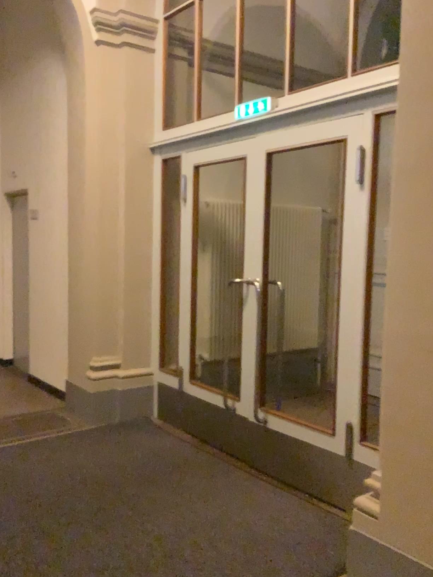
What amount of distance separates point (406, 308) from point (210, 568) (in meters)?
1.47

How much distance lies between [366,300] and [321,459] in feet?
3.15

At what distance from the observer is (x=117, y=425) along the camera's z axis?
15.0ft

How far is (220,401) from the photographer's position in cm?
411

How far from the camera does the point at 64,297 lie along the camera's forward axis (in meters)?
4.82

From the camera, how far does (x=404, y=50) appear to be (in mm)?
2180

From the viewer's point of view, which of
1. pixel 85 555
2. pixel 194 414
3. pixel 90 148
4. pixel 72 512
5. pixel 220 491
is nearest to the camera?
pixel 85 555

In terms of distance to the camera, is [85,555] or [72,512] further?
[72,512]

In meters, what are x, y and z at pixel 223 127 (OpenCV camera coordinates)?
(0.05, -1.11, 3.92)

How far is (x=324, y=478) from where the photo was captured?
10.8ft

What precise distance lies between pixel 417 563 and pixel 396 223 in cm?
131

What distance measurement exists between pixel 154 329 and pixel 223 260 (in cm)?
96

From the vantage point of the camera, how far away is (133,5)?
4539 millimetres

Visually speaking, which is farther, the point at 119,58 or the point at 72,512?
the point at 119,58

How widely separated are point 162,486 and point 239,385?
0.85m

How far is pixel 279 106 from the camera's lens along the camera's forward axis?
11.4 feet

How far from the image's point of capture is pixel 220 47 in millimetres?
4020

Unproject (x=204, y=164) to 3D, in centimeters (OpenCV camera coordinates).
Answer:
(-9, -92, 424)

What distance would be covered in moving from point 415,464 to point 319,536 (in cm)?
95

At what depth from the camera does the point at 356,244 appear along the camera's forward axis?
3048mm

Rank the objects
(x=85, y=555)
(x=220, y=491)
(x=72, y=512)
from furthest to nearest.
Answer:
(x=220, y=491)
(x=72, y=512)
(x=85, y=555)

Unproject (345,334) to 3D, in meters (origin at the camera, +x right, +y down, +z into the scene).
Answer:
(0.70, 0.25, 3.10)

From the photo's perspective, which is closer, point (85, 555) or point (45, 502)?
point (85, 555)
